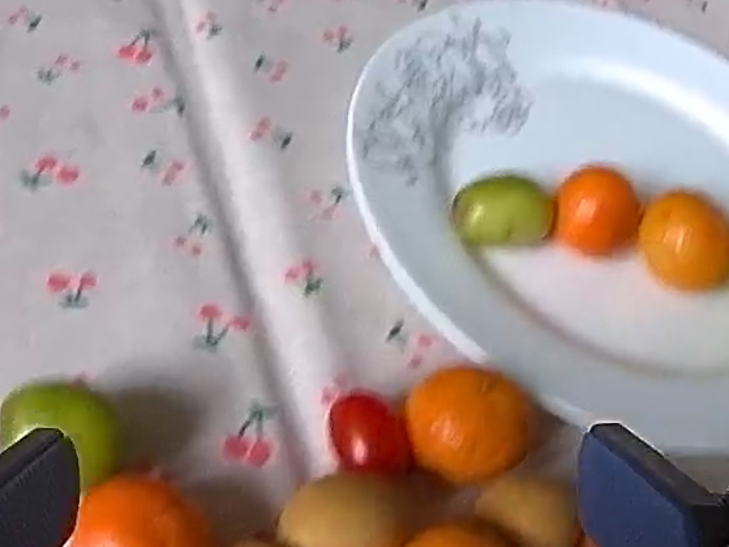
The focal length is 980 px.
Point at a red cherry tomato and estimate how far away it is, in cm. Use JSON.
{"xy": [369, 439], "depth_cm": 24.1}
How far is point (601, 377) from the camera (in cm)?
27.3
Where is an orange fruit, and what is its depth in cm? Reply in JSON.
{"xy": [137, 546], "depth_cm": 20.1}
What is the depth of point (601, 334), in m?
0.292
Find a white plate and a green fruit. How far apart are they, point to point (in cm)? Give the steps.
White plate: pixel (543, 92), depth ≈ 36.6 cm
Green fruit: pixel (507, 209), depth ≈ 29.4 cm
Offset across the image ≈ 5.3 cm
Depth offset = 36.6 - 29.4 = 7.2 cm
Straight-line distance = sqrt(offset across the image^2 + depth offset^2) = sqrt(5.3^2 + 7.2^2) = 8.9 cm
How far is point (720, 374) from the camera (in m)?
0.288
